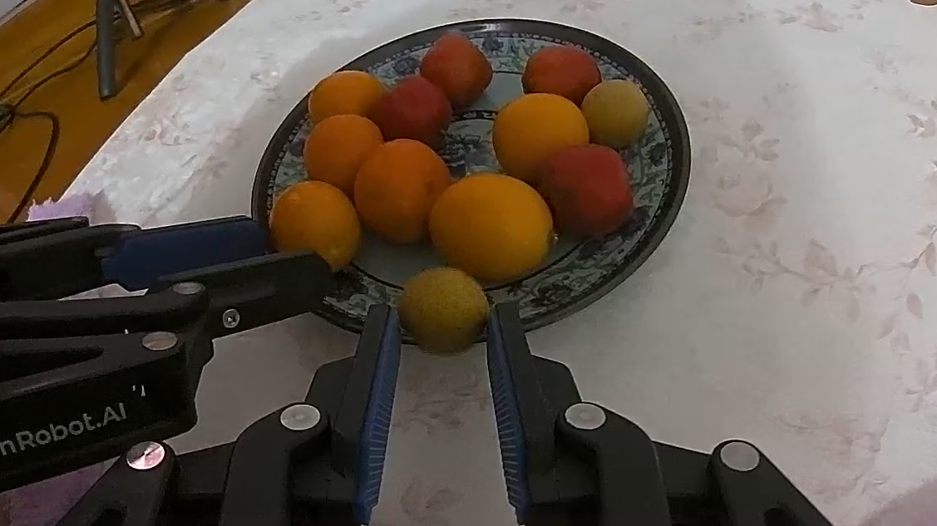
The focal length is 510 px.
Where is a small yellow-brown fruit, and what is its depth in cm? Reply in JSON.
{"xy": [442, 308], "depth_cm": 12.1}
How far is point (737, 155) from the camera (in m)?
0.188
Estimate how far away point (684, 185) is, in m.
0.161
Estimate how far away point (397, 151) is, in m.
0.175
